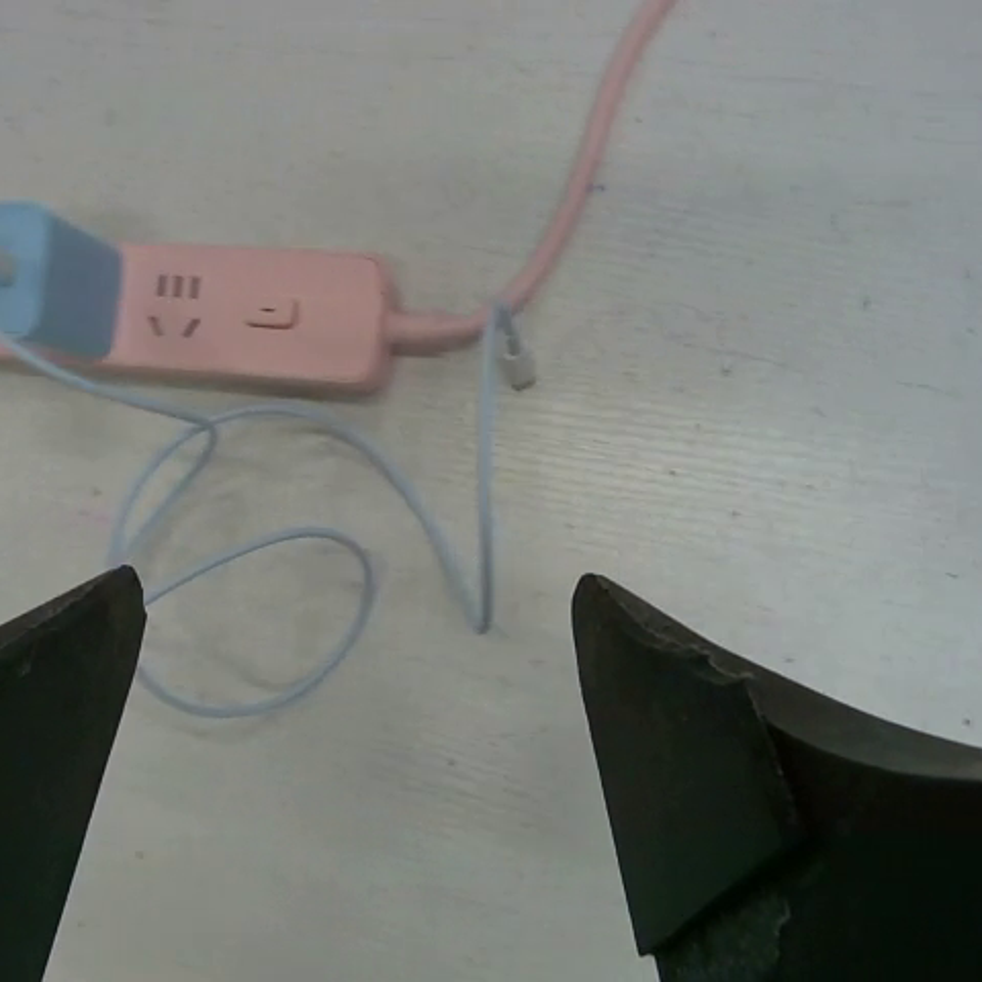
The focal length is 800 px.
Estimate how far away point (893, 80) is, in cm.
26.0
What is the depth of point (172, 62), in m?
0.320
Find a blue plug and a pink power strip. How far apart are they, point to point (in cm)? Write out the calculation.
Blue plug: pixel (58, 297), depth ~ 25.3 cm
Pink power strip: pixel (277, 318), depth ~ 27.0 cm
Gap across the image ~ 6.7 cm
Depth gap = 27.0 - 25.3 = 1.7 cm
Distance = sqrt(gap across the image**2 + depth gap**2) = sqrt(6.7**2 + 1.7**2) = 6.9 cm
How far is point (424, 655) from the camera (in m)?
0.283
